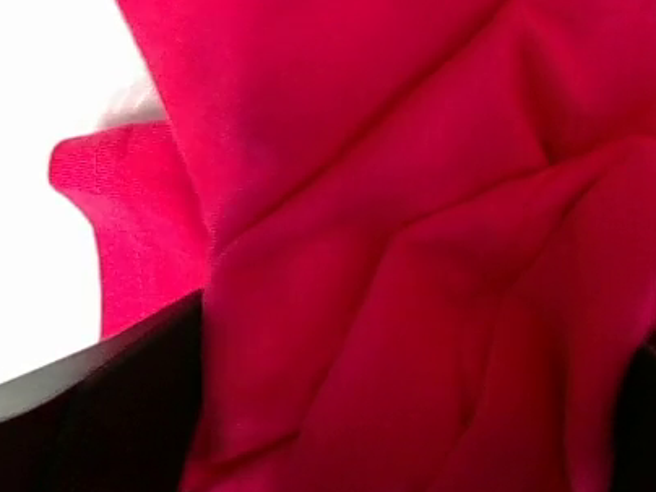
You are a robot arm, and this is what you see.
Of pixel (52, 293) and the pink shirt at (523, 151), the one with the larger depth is pixel (52, 293).
